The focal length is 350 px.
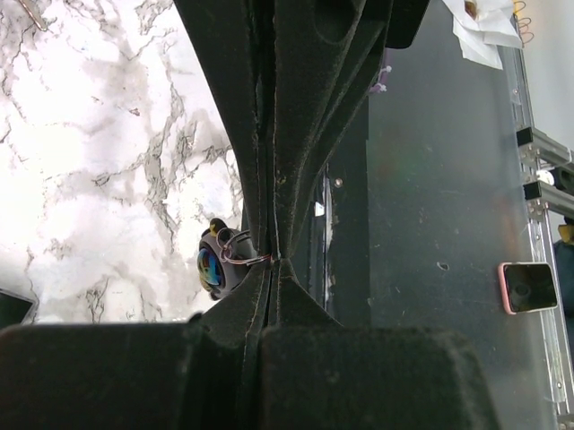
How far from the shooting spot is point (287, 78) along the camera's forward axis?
7.7cm

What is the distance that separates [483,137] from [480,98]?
0.078m

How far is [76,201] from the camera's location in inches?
10.49

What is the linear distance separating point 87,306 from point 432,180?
447 millimetres

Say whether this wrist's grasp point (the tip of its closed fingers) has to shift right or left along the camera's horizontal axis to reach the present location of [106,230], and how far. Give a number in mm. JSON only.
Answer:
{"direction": "left", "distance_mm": 137}

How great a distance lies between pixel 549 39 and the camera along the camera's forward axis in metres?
2.034

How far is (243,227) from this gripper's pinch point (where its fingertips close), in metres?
0.190

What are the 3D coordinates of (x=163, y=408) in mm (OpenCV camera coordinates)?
(-12, 17, 32)

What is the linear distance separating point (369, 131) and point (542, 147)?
0.448 m

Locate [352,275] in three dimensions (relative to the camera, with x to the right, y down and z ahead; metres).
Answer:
(0.069, 0.062, 0.388)

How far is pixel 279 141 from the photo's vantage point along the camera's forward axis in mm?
90

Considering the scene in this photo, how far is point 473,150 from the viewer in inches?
22.80

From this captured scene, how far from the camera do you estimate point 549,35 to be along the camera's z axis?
203.9 centimetres

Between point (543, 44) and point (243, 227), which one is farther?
point (543, 44)

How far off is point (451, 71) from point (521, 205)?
0.884 feet

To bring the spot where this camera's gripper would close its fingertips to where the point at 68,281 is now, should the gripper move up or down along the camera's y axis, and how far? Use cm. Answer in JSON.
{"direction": "down", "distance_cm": 2.7}

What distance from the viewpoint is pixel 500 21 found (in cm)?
65.0

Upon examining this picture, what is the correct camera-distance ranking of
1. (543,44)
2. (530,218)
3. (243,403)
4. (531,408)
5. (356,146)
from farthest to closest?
(543,44)
(530,218)
(531,408)
(356,146)
(243,403)

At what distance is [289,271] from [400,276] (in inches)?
13.30

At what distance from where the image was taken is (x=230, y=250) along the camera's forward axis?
0.139 meters

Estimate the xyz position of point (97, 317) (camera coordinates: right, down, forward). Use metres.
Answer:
(-0.142, 0.073, 0.257)

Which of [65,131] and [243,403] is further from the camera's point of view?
[65,131]

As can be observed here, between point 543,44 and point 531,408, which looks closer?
point 531,408

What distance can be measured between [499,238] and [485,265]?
67 millimetres

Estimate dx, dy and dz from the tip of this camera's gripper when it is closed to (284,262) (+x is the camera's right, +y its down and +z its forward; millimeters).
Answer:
(5, -2, -18)

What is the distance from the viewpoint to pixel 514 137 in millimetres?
664

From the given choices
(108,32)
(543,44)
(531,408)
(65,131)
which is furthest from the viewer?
(543,44)
